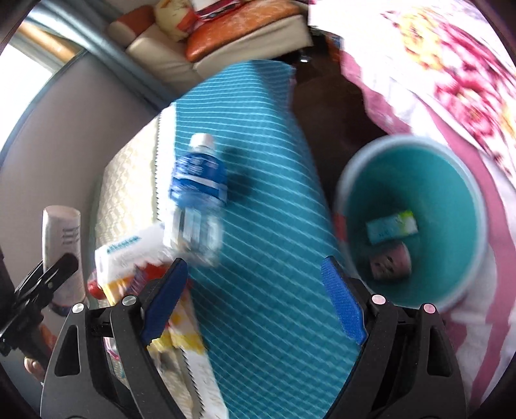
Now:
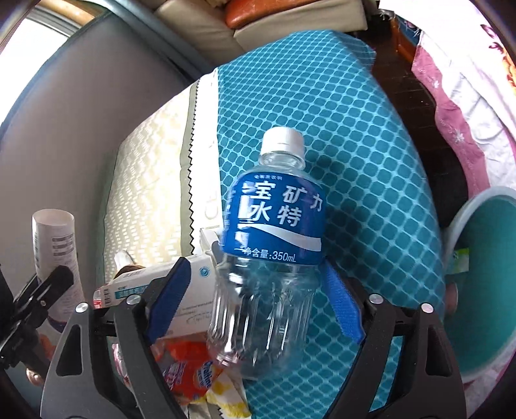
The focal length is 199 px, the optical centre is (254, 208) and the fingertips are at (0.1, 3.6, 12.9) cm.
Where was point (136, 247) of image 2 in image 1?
[121, 236]
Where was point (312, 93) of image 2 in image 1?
[235, 111]
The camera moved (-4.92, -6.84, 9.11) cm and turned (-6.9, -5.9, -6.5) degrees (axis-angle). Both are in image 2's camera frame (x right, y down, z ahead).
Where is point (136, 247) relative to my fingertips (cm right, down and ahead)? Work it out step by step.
In image 1: (121, 236)
Lens distortion: large, but it has little effect on this depth
With the camera's turn undone = (121, 236) rotated by (6.9, 5.9, 6.5) degrees = (149, 198)
Disparity in y = 198 - 247 = -49 px
Pixels from centre = 198 - 208 = -10 px
Depth = (focal length · move down - pixels from centre · move ahead) / disparity = (199 · (-6.84) - (-10) · 9.11) / (-49) = (-1361.16 - (-91.1)) / (-49) = -1270.06 / (-49) = 25.9 cm
Right of the camera ≈ -17.9 cm
Down from the camera ≈ 5.9 cm
From the fingertips = (right, down, depth) - fingertips = (-17.9, 5.9, 25.9) - (0.1, 3.6, 12.9) = (-18.0, 2.3, 13.0) cm
Between the fingers? no
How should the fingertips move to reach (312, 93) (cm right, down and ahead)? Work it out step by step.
In image 1: (235, 111)
Lens distortion: too large to triangulate
Depth ≈ 17.3 cm
Right of the camera ≈ 5.9 cm
Down from the camera ≈ -11.8 cm
From the fingertips = (right, down, depth) - fingertips = (5.9, -11.8, 17.3) - (0.1, 3.6, 12.9) = (5.8, -15.4, 4.4) cm
Between the fingers? no
